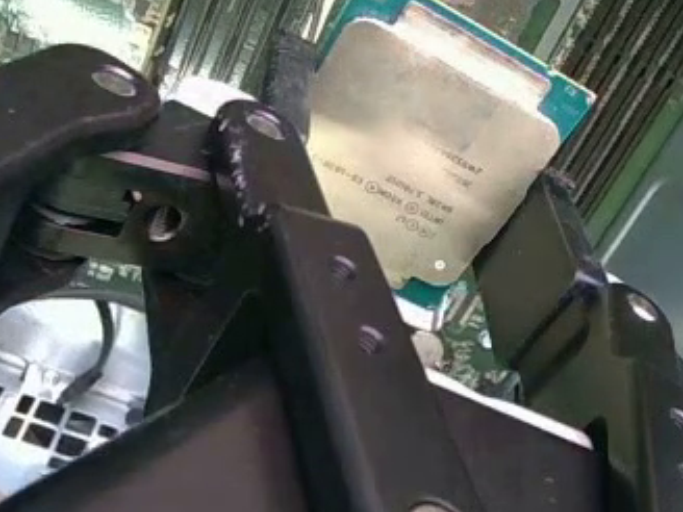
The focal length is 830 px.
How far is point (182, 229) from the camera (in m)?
0.10
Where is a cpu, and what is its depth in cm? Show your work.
Position in the image: (423, 161)
Opposite edges: (314, 83), (516, 205)
Span in the image = sqrt((516 - 314)**2 + (205 - 83)**2) = 236 px
Actual span ~ 4.2 cm
Depth = focal length * actual span / span in the image = 830 * 4.2 / 236 = 14.8 cm
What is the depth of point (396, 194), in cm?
14.4
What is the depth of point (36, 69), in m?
0.10
